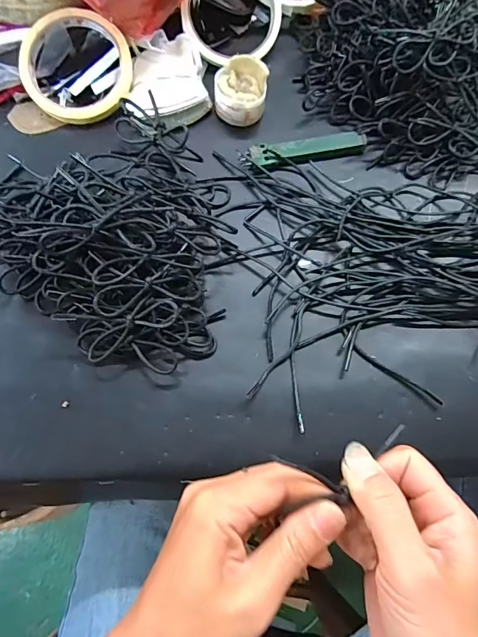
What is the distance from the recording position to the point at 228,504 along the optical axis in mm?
189

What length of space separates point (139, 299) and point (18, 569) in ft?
2.905

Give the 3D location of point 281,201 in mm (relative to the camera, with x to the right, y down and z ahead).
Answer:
(35, -97, 345)

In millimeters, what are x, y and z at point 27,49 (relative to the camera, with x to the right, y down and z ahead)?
(-180, -229, 355)

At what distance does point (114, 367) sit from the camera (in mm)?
295

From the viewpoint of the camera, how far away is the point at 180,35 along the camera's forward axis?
38.0 centimetres

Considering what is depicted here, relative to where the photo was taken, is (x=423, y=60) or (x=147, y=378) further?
(x=423, y=60)

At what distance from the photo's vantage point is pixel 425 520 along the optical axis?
200 mm

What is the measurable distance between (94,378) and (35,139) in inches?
8.82

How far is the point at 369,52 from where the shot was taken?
363 millimetres

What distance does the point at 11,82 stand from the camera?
36.1cm

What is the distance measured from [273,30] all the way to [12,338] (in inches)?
13.90

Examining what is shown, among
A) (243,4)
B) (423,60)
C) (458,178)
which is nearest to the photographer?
(423,60)

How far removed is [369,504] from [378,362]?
128 millimetres

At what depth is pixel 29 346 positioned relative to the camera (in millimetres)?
296

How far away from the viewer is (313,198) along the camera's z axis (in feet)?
1.127

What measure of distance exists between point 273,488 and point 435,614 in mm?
79

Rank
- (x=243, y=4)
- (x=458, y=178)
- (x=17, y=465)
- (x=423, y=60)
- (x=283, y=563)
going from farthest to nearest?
1. (x=243, y=4)
2. (x=458, y=178)
3. (x=423, y=60)
4. (x=17, y=465)
5. (x=283, y=563)

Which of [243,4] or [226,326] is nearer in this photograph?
[226,326]

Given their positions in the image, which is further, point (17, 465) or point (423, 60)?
point (423, 60)

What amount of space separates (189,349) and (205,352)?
12 mm

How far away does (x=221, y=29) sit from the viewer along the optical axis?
1.356 ft

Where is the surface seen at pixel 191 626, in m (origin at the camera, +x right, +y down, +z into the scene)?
(-0.019, 0.125, 0.170)
